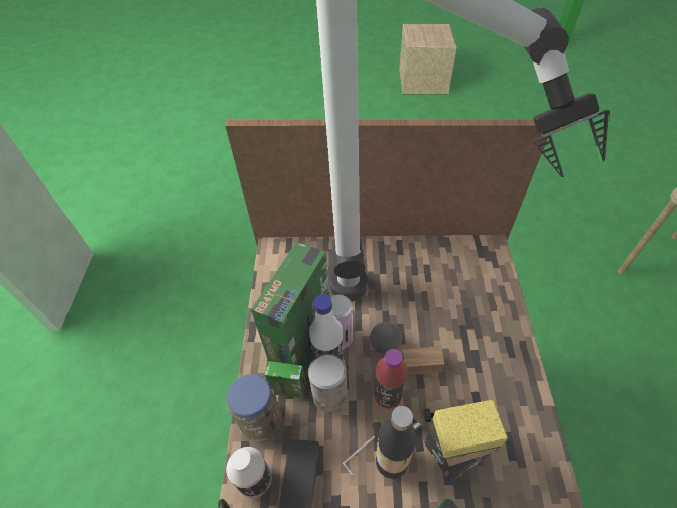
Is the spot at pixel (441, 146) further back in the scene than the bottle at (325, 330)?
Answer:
yep
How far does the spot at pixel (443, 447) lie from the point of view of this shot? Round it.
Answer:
70 centimeters
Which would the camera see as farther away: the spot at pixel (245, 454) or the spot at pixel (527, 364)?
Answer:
the spot at pixel (527, 364)
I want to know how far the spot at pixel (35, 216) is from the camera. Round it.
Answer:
168 centimeters
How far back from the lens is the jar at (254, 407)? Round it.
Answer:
76 centimeters
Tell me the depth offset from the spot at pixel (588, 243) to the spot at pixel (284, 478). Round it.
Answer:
-120 centimeters
